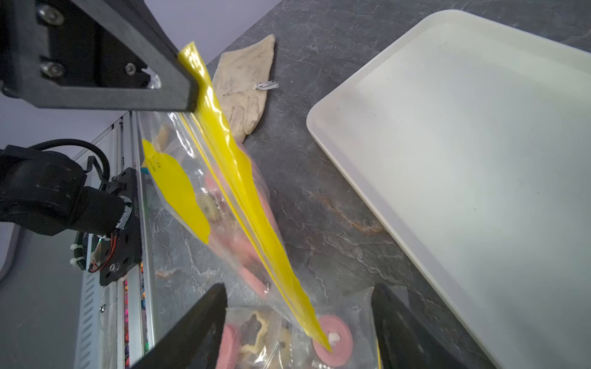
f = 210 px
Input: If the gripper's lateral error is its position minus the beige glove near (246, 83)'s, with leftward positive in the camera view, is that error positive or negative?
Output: negative
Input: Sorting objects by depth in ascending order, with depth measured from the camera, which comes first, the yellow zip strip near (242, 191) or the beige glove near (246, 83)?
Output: the yellow zip strip
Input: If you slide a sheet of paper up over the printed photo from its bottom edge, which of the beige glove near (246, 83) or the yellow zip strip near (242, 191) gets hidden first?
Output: the yellow zip strip
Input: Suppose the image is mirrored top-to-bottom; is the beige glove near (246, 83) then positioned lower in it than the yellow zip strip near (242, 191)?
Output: yes
